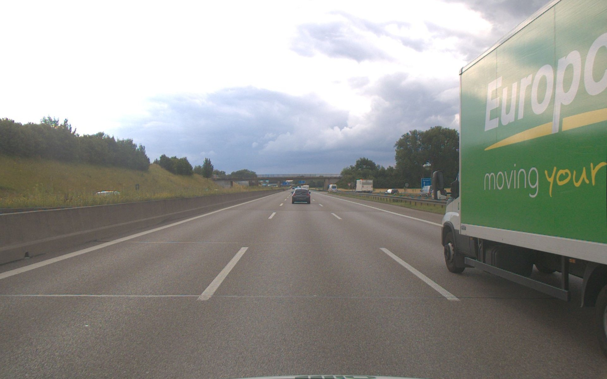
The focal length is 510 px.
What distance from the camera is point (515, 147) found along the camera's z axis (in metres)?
6.18

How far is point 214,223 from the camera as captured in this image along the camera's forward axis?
68.7ft

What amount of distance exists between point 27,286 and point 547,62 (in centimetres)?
763

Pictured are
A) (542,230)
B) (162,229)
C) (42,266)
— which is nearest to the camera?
(542,230)

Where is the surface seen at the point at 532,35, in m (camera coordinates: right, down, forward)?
(2.55, -1.64, 5.81)

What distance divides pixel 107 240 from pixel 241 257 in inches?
213

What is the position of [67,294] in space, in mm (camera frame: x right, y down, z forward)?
(-3465, 1477, 7329)

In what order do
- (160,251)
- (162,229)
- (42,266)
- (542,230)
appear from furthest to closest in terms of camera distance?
(162,229), (160,251), (42,266), (542,230)

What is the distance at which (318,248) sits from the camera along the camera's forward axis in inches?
503

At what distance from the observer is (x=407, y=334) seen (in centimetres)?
535

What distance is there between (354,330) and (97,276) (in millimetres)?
5165

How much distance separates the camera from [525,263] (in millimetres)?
6515

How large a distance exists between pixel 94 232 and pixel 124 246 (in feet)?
5.09

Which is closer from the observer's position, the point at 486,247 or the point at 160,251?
the point at 486,247

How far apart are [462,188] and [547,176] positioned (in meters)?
2.62

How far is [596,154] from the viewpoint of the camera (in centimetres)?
456

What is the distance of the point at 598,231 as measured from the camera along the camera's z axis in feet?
14.8

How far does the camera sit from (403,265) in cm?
1009

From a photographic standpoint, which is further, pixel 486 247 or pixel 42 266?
pixel 42 266

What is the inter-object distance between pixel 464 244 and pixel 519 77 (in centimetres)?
345

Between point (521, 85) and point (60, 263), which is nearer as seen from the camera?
point (521, 85)

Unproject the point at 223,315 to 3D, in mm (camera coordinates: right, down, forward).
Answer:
(-1006, 1464, 6046)

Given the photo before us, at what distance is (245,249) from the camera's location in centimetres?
1249
